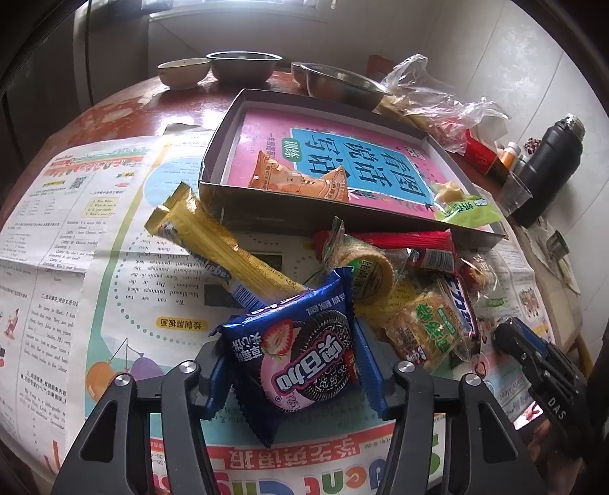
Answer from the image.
Looking at the spot at pixel (500, 302) and the spot at pixel (333, 319), the one further back is the spot at pixel (500, 302).
From the look of it, the spot at pixel (263, 443) is 9 centimeters from the camera.
The spot at pixel (353, 384) lies at roughly 12 centimeters from the camera.
The z-distance from the camera to the spot at pixel (153, 90) is 32 centimeters.
In camera coordinates, the spot at pixel (123, 324) has a depth of 11 centimeters.
In this image, the depth of the spot at pixel (341, 350) is roughly 10 centimeters.
The straight-line distance between the spot at pixel (123, 324) and the spot at pixel (353, 384) is 14 centimeters.
